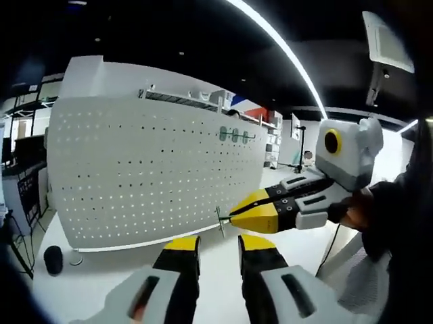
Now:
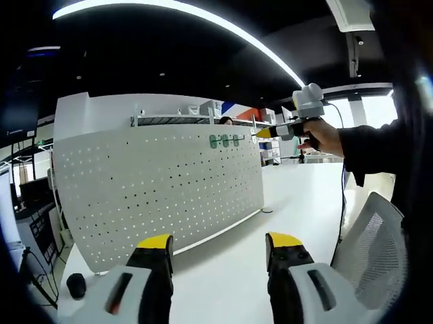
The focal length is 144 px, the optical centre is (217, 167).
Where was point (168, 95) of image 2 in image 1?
[182, 75]
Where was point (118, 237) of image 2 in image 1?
[103, 215]
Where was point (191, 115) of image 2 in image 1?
[200, 100]
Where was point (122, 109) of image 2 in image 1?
[133, 80]
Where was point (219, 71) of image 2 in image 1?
[239, 64]
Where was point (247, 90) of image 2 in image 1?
[261, 89]
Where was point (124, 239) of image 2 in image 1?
[109, 219]
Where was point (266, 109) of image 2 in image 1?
[275, 112]
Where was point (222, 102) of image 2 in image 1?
[233, 95]
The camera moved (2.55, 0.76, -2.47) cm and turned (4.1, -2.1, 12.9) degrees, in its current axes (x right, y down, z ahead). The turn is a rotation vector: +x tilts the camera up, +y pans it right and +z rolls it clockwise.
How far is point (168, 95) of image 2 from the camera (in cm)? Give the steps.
Match in image 1: (182, 75)
Lens distortion: too large to triangulate
Estimated depth ~ 281.0 cm
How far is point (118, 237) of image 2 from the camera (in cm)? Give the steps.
Match in image 1: (103, 215)
Lens distortion: too large to triangulate
Estimated depth ~ 26.3 cm
